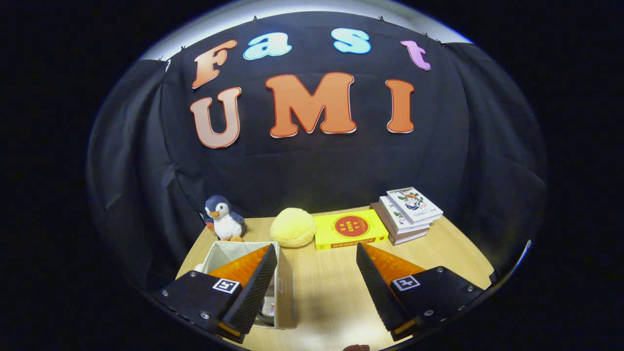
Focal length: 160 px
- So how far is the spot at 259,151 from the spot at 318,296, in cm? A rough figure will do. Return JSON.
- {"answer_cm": 66}
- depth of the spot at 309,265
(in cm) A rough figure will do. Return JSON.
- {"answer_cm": 44}
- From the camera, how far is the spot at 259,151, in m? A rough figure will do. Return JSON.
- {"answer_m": 0.66}
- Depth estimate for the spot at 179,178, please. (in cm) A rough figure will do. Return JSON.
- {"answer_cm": 68}
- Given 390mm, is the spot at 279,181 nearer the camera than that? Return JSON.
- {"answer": false}
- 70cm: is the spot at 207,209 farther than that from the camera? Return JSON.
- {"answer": false}
